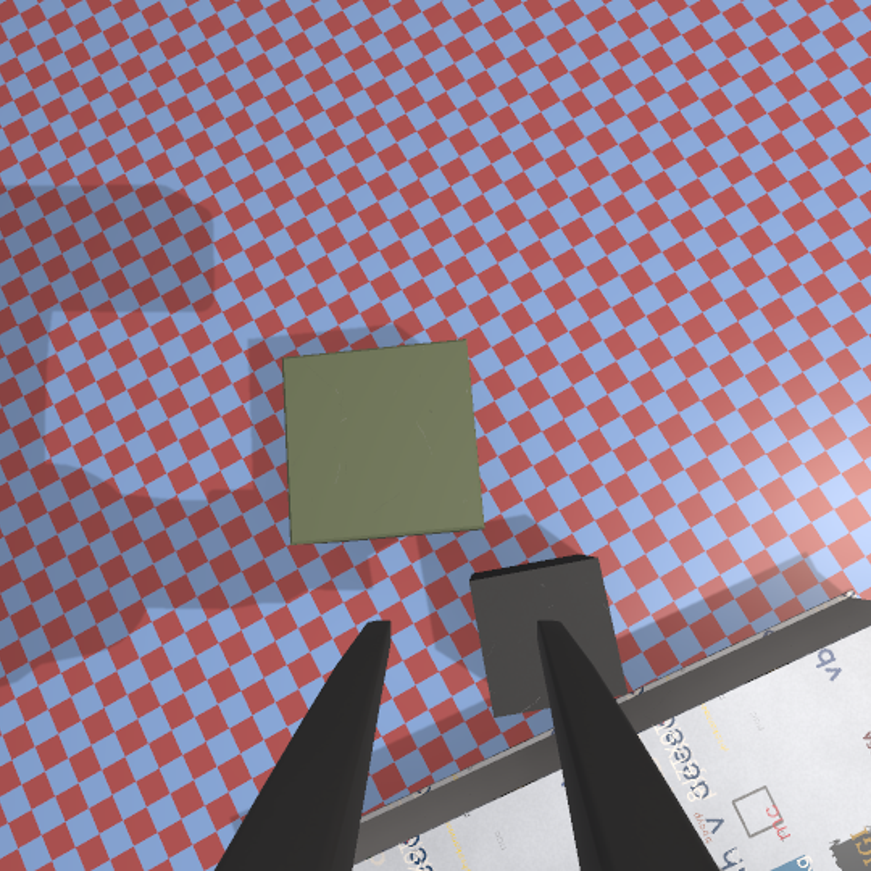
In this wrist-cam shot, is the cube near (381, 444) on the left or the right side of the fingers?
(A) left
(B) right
A
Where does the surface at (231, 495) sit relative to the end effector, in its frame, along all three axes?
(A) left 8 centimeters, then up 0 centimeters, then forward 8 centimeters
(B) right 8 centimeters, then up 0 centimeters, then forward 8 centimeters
A
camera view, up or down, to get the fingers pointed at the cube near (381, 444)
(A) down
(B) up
B
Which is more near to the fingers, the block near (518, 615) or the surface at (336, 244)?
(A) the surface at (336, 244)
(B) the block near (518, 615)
B
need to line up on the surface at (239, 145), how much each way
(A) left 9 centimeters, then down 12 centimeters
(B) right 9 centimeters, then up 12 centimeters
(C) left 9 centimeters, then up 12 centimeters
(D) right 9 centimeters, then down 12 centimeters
C
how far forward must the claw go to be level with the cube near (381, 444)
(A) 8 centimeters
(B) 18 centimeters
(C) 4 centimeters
C
